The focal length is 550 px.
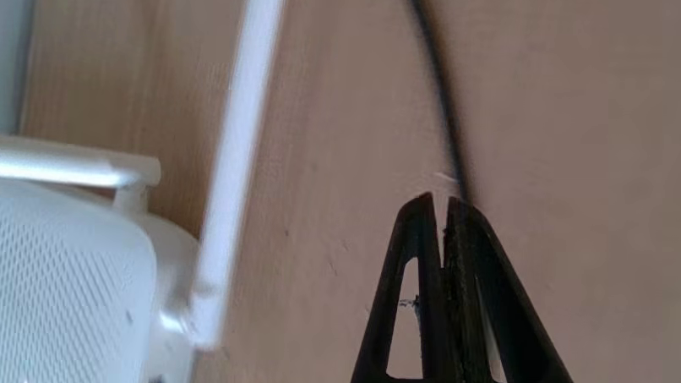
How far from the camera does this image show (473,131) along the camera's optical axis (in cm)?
19.6

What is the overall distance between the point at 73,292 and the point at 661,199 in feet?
0.76

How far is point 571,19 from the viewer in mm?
180

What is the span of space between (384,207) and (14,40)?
223 mm

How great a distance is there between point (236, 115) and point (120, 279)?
0.08m

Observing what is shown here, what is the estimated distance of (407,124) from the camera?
0.683 feet

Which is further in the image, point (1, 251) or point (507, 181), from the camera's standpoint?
point (1, 251)

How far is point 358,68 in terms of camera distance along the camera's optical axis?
0.22 metres

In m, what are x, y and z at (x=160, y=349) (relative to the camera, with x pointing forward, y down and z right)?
(0.234, 0.067, -0.075)

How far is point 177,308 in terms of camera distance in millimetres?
228

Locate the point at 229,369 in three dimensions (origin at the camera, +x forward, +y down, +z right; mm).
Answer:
(254, 82, -51)

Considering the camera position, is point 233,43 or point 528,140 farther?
point 233,43

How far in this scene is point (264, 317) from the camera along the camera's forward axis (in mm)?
243

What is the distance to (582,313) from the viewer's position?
18.0cm

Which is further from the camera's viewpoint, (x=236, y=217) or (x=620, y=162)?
(x=236, y=217)

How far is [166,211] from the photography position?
0.27 meters

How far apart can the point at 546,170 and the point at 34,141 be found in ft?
0.62
